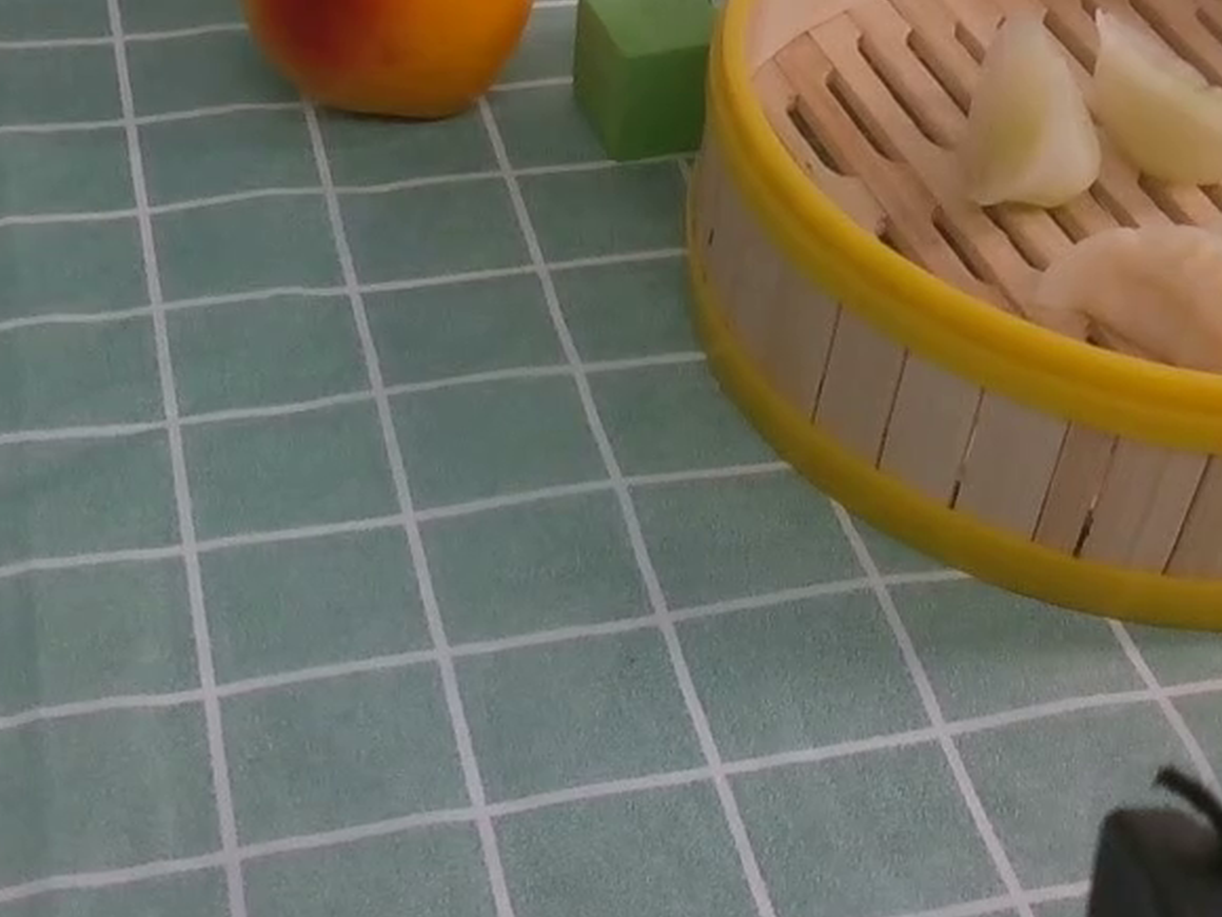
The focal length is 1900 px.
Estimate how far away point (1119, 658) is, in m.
0.414
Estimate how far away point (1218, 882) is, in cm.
10.4
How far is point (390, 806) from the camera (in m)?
0.375
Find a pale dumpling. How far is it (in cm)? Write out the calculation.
Location: (1189, 133)
Edge pixels: (1136, 167), (1194, 69)
Span in pixels = √((1194 − 1136)² + (167 − 69)²) = 114 px
Real span ≈ 2.7 cm
Depth = focal length × real span ÷ span in pixels = 1900 × 2.7 ÷ 114 = 45.0 cm
